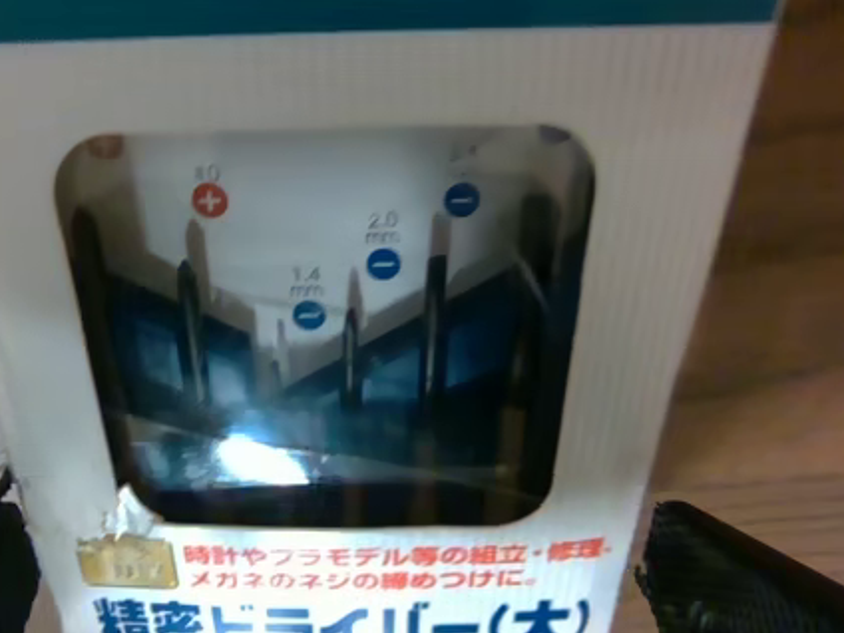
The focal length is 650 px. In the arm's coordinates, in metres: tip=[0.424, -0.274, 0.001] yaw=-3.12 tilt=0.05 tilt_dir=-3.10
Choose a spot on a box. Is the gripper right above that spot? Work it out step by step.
Box: at (325, 194)
Going straight down, the gripper lands at: (333, 556)
Offset right in the picture ≈ -0.001 m
Offset up in the picture ≈ 0.053 m
Picture right, in the arm's axes = (cos(yaw), sin(yaw)) = (cos(-3.12), sin(-3.12)) = (-1.000, -0.022)
Picture up, in the arm's axes = (-sin(yaw), cos(yaw)) = (0.022, -1.000)
Move = offset right * picture right + offset up * picture up = -0.001 * (-1.000, -0.022) + 0.053 * (0.022, -1.000) = (0.002, -0.053) m
Target = tip + move = (0.424, -0.274) + (0.002, -0.053) = (0.426, -0.327) m
Length of the move = sqrt(0.002^2 + (-0.053)^2) = 0.053 m
Lined up (within 0.02 m)? 0.053 >= 0.02, so no
